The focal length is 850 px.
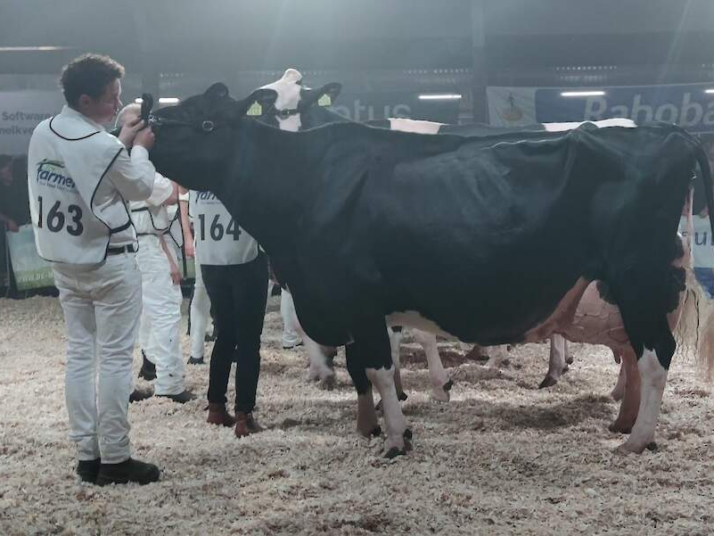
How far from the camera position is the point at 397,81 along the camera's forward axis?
49.7 feet

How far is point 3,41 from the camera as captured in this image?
1427 centimetres

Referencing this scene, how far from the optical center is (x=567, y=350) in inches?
258

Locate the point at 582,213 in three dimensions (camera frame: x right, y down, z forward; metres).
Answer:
(1.11, -0.27, 4.17)

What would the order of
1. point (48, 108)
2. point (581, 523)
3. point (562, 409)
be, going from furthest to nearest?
point (48, 108), point (562, 409), point (581, 523)

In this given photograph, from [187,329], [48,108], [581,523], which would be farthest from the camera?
[48,108]

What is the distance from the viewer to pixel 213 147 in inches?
173

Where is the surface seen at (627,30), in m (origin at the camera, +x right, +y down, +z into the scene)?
(4.21, -3.70, 13.21)

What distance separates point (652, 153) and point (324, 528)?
242 centimetres

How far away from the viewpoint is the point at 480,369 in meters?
6.34

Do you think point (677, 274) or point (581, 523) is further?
point (677, 274)

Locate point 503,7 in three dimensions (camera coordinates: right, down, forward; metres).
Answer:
(2.29, -4.08, 13.28)

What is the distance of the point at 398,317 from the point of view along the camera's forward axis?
4.41 meters

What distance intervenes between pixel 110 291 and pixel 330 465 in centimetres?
132

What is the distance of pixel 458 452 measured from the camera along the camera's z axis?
421 centimetres

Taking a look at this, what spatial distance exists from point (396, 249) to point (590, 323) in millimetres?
1147

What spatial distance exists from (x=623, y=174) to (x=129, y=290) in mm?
2411

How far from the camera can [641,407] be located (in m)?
4.24

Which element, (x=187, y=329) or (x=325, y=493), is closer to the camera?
(x=325, y=493)

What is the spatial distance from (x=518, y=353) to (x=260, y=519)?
414cm

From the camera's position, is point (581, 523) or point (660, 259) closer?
point (581, 523)

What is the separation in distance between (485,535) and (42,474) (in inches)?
83.7

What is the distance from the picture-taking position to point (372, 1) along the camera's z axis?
13.0 meters
